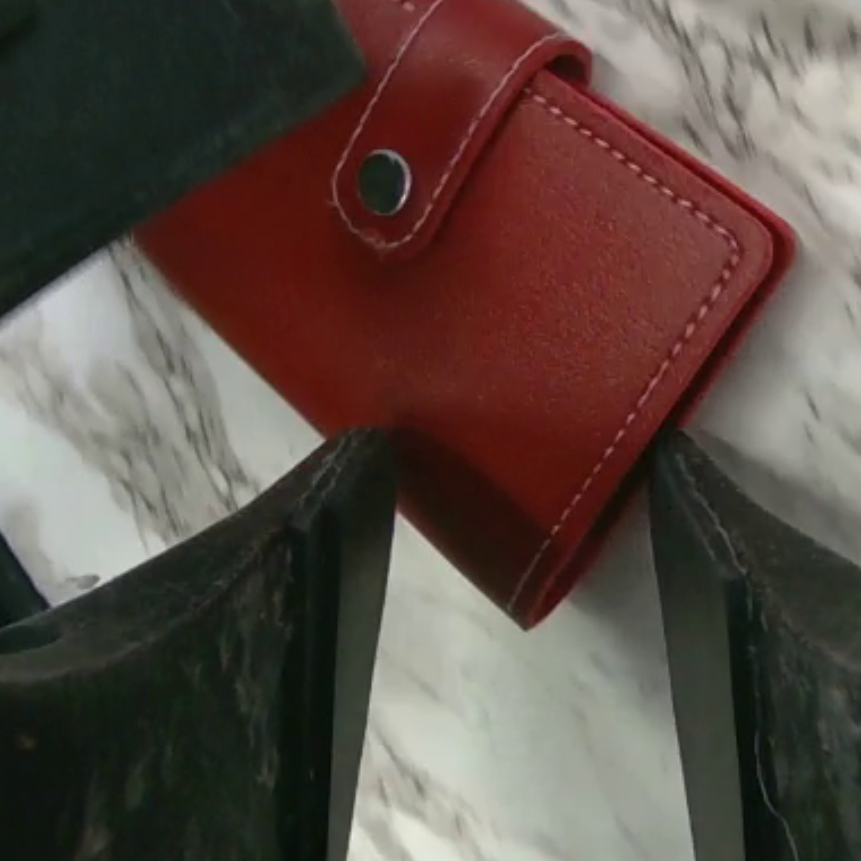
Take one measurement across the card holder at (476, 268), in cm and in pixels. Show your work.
Real span: about 7.3 cm
Edge pixels: (278, 389), (583, 45)
Span in pixels = sqrt((583 - 278)^2 + (389 - 45)^2) = 460 px
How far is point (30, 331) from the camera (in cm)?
23.5
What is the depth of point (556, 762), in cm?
17.0
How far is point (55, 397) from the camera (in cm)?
23.2
